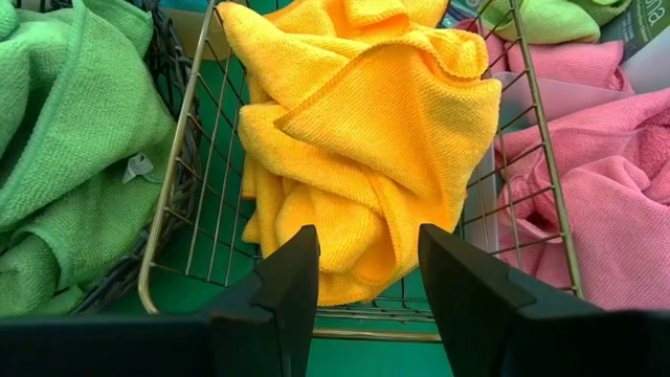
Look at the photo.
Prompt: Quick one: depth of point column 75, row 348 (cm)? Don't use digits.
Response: four centimetres

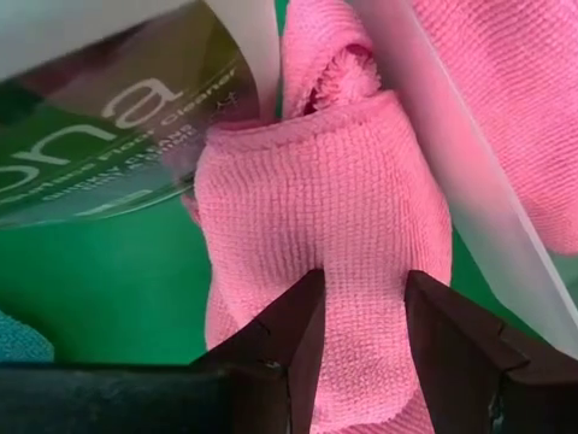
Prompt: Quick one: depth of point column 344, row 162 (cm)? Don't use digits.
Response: ten centimetres

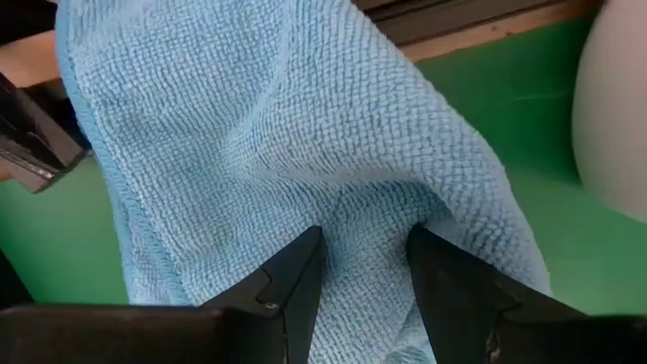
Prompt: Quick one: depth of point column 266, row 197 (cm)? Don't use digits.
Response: eleven centimetres

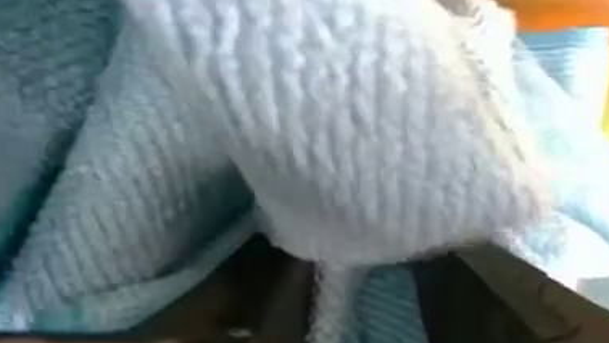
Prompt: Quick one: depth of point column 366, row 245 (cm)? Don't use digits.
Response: seven centimetres

